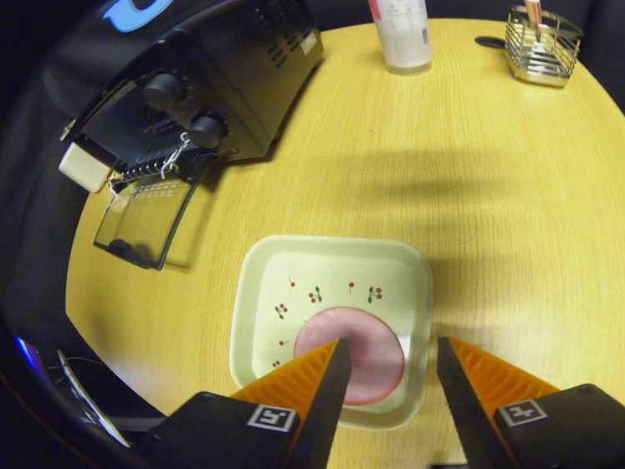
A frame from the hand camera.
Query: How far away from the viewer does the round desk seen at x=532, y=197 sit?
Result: Looks like 15.7 cm.
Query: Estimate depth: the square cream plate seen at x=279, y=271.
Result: That's 23.0 cm.
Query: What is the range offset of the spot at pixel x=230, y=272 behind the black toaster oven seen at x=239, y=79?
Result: It's 6.4 cm farther away.
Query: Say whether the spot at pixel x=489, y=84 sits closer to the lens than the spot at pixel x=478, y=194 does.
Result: No.
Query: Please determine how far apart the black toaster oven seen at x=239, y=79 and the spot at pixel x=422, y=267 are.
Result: About 23.2 cm apart.
